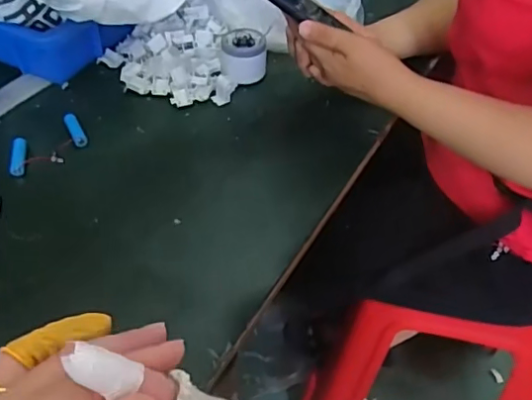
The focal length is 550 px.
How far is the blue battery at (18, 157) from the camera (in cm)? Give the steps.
Edges: (20, 137), (16, 177)
Physical size ≈ 4.3 cm
Size in the image = √((20 − 16)² + (177 − 137)²) = 40 px
Distance from the camera = focal length × physical size / size in the image = 550 × 4.3 / 40 = 59.1 cm
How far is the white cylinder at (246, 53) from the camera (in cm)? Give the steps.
Edges: (243, 28), (243, 85)
Physical size ≈ 7.3 cm
Size in the image = 85 − 28 = 57 px
Distance from the camera = focal length × physical size / size in the image = 550 × 7.3 / 57 = 70.4 cm
